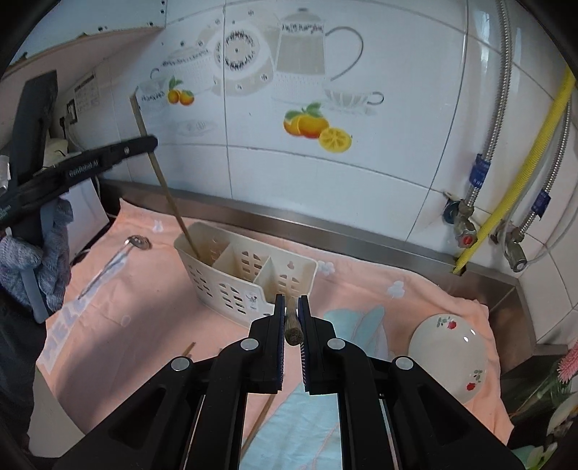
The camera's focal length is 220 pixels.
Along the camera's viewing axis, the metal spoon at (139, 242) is 434 millimetres out.
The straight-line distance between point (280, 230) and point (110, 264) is 404 millimetres.
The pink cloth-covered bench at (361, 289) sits 405 millimetres from the camera.
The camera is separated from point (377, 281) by 383 millimetres.
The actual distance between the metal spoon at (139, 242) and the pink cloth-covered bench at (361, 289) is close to 496 millimetres.
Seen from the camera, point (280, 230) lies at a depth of 393 millimetres.
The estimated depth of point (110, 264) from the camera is 394 millimetres.
